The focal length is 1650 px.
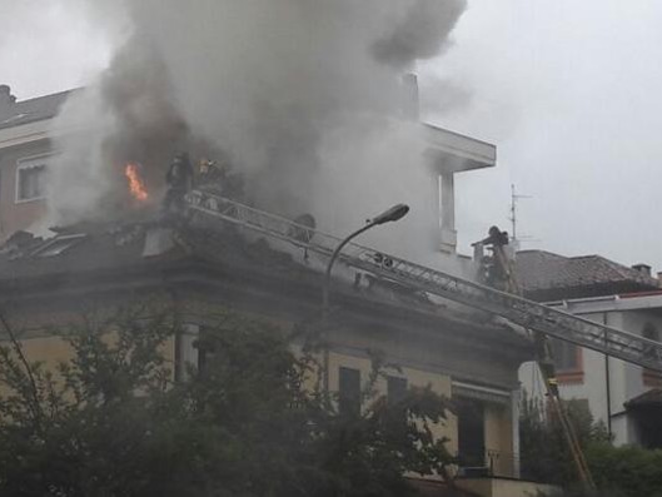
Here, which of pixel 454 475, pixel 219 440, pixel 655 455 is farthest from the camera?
pixel 655 455

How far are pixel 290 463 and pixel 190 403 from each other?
1.61 m

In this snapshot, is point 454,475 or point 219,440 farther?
point 454,475

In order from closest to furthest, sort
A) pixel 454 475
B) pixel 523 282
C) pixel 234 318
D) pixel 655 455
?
pixel 234 318, pixel 454 475, pixel 655 455, pixel 523 282

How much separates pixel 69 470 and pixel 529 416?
25.4m

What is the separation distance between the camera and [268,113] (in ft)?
112

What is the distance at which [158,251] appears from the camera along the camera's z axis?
102 ft

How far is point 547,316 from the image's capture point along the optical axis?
103ft

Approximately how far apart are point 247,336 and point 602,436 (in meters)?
31.2

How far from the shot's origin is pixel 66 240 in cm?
3467

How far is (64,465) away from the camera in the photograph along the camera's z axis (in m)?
20.6

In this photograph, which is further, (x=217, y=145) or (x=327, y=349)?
(x=217, y=145)

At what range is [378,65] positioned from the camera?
115 ft

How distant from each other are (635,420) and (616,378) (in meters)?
1.59

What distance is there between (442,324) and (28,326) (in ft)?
30.5

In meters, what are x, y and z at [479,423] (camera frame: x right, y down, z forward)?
(3.44, 4.05, 38.27)

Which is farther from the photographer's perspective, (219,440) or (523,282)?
(523,282)

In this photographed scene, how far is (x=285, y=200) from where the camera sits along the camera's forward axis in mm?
35426

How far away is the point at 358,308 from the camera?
110 feet

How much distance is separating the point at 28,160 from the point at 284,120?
22115 millimetres

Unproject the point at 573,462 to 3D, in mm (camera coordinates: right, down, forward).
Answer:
(6161, 5435, 42187)

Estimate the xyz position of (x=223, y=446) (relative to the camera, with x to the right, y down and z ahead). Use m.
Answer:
(-1.37, 2.51, 20.96)

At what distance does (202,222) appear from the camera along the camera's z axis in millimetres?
32492
